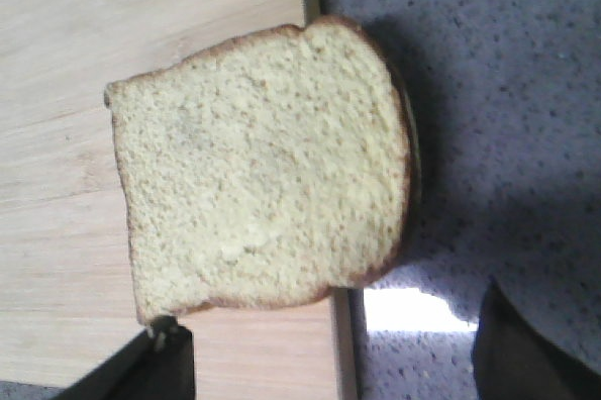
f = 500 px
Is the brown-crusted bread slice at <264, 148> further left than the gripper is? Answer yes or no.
yes

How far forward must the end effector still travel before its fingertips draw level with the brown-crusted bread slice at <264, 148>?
102 mm

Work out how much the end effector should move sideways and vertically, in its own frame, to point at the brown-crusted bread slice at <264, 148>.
left: 27 mm; up: 24 mm

